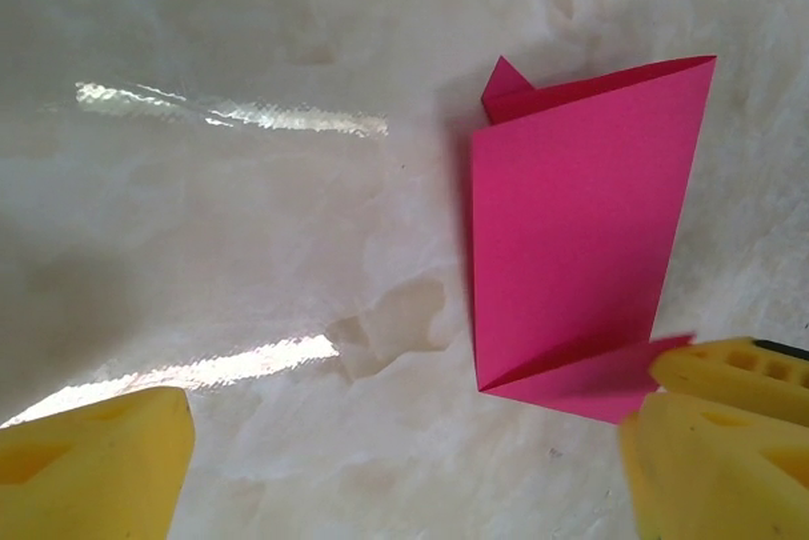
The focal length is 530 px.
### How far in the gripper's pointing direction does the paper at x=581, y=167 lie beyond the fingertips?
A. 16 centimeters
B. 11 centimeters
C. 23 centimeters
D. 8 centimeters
D

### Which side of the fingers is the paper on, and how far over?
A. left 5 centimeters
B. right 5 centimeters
B

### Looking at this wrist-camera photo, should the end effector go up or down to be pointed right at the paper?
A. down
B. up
B

